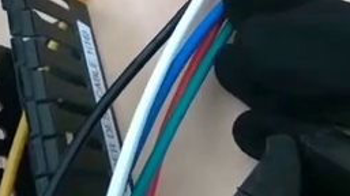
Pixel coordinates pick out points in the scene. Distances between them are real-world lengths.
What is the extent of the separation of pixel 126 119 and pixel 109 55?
0.111ft

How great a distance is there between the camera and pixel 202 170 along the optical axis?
0.581 ft

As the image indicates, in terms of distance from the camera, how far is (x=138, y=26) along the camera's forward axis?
210 millimetres

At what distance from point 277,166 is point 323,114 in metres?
0.072

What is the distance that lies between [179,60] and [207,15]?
0.021m

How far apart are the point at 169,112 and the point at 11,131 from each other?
0.252 feet

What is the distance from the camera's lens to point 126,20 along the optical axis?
21.5cm

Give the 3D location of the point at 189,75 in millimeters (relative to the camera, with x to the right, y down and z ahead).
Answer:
(6, -9, 175)

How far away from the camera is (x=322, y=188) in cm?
8.3

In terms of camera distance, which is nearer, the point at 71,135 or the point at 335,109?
the point at 335,109

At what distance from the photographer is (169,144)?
170 millimetres

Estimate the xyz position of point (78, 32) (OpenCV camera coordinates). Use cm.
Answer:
(-4.3, -3.0, 21.1)

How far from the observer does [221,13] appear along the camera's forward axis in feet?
0.561

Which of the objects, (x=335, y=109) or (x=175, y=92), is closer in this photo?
(x=335, y=109)

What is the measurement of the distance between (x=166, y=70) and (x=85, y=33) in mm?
65

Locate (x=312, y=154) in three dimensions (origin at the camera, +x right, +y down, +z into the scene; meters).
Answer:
(0.028, 0.012, 0.089)

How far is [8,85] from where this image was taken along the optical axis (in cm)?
21.8

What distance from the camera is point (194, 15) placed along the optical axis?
0.562ft

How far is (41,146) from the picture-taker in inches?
6.58
